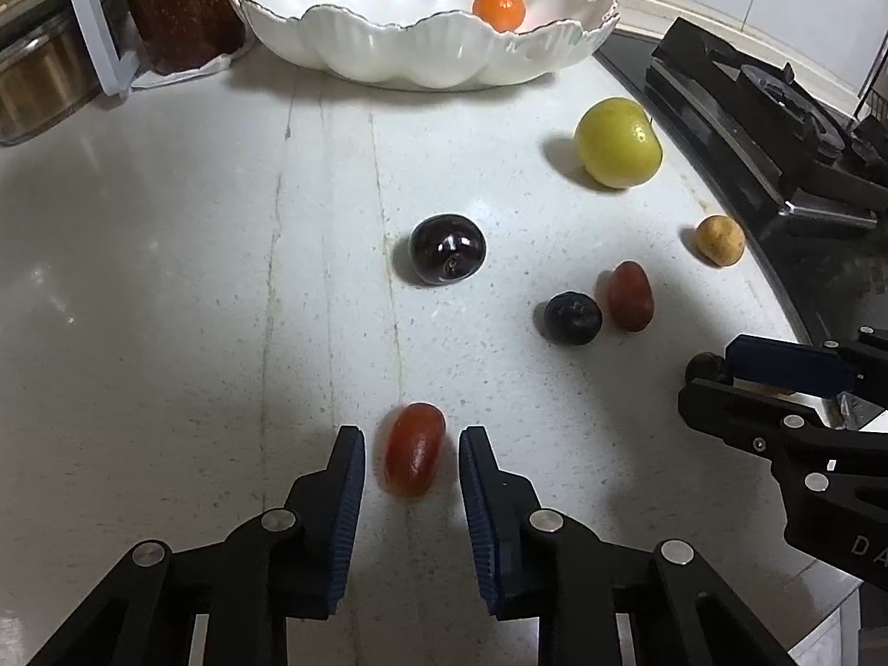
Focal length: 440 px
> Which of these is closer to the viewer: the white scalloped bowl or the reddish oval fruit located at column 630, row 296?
the reddish oval fruit
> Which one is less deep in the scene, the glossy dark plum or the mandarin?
the glossy dark plum
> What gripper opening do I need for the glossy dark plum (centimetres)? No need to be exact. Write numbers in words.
three centimetres
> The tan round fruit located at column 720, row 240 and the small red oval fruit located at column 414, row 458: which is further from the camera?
the tan round fruit
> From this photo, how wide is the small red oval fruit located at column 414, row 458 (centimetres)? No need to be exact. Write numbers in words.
two centimetres
